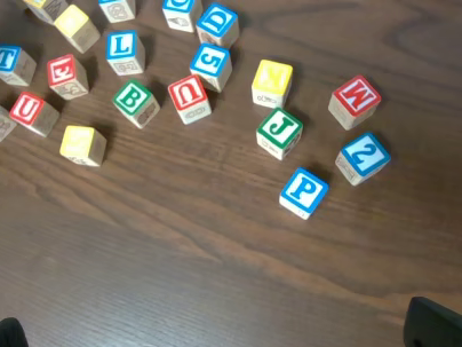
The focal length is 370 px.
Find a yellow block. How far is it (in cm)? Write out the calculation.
Location: (272, 79)
Opposite edges: (257, 73), (290, 82)
Apparent size = √((290 - 257)² + (82 - 73)²) = 34 px
True size ≈ 3.1 cm
Distance from the camera = focal length · true size / apparent size = 370 · 3.1 / 34 = 33.7 cm
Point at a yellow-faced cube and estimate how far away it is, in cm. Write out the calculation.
Location: (85, 142)
Opposite edges: (79, 164), (88, 127)
Apparent size = √((88 - 79)² + (164 - 127)²) = 38 px
True size ≈ 3.7 cm
Distance from the camera = focal length · true size / apparent size = 370 · 3.7 / 38 = 36.0 cm
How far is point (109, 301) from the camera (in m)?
0.348
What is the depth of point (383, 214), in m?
0.323
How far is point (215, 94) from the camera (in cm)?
37.4
